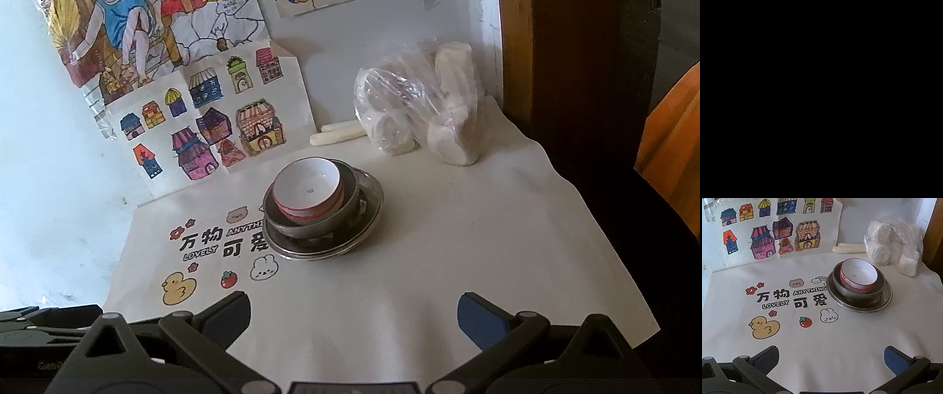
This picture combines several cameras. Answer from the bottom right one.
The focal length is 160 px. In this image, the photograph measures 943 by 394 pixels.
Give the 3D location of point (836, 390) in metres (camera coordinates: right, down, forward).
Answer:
(0.024, 0.172, 0.264)

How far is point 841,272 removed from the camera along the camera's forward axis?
0.382 metres

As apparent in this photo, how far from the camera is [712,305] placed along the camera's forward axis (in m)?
0.386

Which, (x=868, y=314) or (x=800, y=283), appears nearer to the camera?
(x=868, y=314)

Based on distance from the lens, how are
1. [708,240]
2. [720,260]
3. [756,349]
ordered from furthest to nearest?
[720,260] → [708,240] → [756,349]

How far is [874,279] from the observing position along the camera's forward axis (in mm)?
376

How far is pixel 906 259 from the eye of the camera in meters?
0.460

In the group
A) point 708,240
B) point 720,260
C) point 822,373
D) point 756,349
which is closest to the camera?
point 822,373

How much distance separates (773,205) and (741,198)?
0.098m

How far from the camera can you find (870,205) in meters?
0.483

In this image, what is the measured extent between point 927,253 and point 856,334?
0.491 metres

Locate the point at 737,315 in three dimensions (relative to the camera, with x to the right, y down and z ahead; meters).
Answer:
(-0.215, 0.045, 0.370)

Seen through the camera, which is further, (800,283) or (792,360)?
(800,283)

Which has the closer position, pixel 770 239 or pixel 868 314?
pixel 868 314

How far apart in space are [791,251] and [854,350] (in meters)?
0.379

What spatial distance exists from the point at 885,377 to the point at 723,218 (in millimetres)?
578

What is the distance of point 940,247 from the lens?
0.498 m

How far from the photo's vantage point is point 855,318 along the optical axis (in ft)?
1.242

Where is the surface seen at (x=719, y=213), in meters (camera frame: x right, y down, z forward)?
(-0.299, -0.241, 0.359)

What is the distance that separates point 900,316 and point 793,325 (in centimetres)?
26.8

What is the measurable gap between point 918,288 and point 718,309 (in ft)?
1.967

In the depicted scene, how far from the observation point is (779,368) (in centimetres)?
28.9

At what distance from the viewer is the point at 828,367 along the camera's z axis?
0.970 ft
